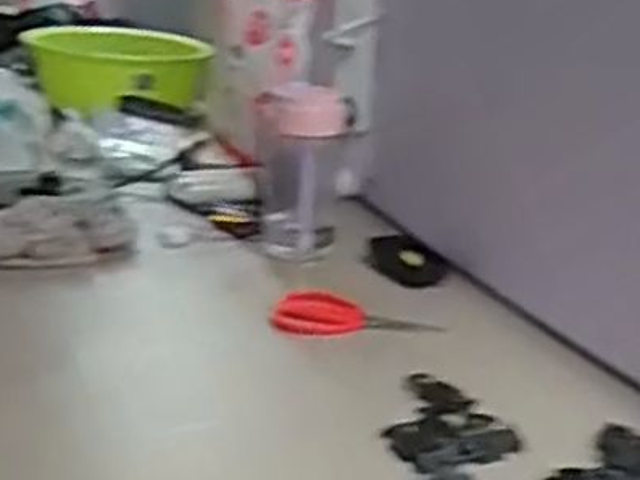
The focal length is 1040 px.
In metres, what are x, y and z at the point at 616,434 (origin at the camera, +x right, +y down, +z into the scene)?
(0.222, 0.145, 0.763)

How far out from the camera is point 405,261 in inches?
42.17

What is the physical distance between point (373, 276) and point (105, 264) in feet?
0.89

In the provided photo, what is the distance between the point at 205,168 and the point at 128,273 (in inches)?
11.21

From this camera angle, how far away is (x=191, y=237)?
1151mm

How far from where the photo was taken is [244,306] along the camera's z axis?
37.88 inches

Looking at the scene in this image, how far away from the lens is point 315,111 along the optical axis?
1056mm

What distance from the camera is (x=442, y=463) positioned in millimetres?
718

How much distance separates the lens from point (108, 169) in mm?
1386

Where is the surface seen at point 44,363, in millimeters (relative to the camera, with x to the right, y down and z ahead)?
(-233, 106, 888)

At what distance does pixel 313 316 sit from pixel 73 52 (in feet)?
2.91

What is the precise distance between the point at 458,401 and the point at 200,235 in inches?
17.82

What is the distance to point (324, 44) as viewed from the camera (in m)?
1.25

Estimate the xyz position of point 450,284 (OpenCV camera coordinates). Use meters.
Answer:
(0.134, 0.046, 1.060)

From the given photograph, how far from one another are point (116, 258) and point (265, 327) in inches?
8.89

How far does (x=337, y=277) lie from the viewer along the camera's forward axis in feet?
3.54

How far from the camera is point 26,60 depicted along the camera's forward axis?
174.2 cm
